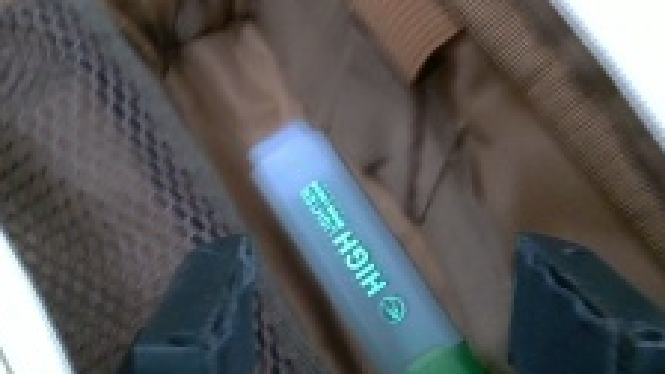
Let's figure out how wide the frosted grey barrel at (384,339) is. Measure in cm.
2.3
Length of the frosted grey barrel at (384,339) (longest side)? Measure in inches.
3.0
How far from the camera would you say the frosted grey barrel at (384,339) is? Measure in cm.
17.3
